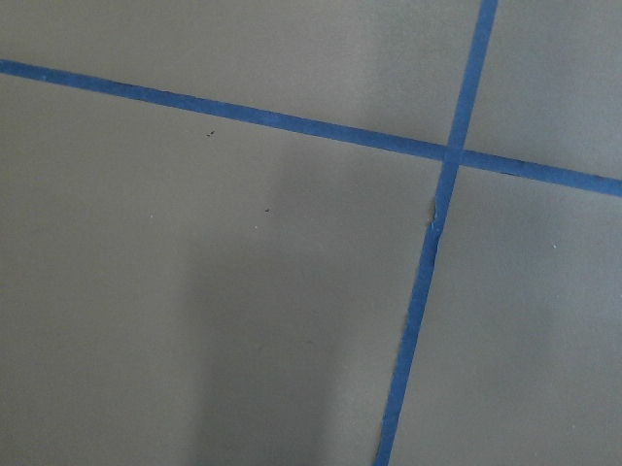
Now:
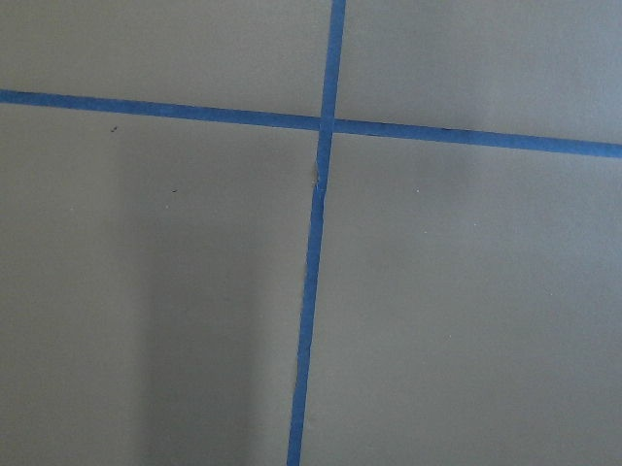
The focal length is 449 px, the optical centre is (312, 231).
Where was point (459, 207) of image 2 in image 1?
[603, 272]
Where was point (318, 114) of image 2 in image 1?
[444, 142]
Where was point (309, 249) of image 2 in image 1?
[413, 298]
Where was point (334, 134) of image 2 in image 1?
[461, 167]
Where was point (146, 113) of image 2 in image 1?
[248, 119]
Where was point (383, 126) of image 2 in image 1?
[521, 165]
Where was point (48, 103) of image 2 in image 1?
[144, 97]
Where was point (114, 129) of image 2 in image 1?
[210, 134]
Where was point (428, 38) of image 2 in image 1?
[588, 68]
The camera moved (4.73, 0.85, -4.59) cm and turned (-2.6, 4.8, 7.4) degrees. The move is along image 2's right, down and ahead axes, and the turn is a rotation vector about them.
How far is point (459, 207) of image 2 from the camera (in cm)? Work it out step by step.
Same point in image 1: (603, 272)
Lens distortion: small
Without the rotation = (603, 272) rotated by (2.6, -4.8, -7.4) degrees = (553, 217)
Parallax in x = 553 - 459 = 94 px
Pixels from centre = 553 - 312 = 241 px
Depth = (focal length * move right - pixels from centre * move ahead) / parallax = (449 * 4.73 - 241 * (-4.59)) / 94 = (2123.77 - (-1106.19)) / 94 = 3229.96 / 94 = 34.4 cm
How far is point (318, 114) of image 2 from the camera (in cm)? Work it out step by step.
Same point in image 1: (444, 142)
Lens distortion: small
Without the rotation = (444, 142) rotated by (2.6, -4.8, -7.4) degrees = (392, 109)
Parallax in x = 392 - 318 = 74 px
Pixels from centre = 392 - 312 = 80 px
Depth = (focal length * move right - pixels from centre * move ahead) / parallax = (449 * 4.73 - 80 * (-4.59)) / 74 = (2123.77 - (-367.2)) / 74 = 2490.97 / 74 = 33.7 cm
